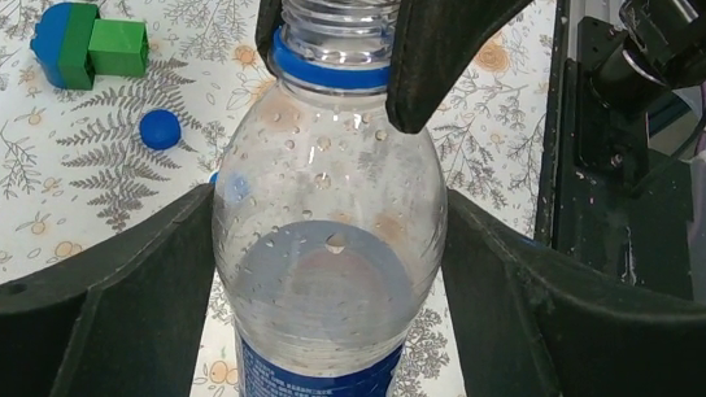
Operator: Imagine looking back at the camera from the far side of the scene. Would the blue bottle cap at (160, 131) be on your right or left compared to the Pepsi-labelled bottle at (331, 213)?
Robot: right
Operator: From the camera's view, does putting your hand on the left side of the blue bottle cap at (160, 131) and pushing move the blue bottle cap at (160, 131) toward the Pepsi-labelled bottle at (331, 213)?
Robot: yes
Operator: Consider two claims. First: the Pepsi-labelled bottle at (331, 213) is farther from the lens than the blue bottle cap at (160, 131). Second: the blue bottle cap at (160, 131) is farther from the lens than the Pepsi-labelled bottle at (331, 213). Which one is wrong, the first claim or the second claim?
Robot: the first claim
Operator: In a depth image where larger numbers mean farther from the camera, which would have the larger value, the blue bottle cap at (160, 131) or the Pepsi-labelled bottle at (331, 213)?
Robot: the blue bottle cap
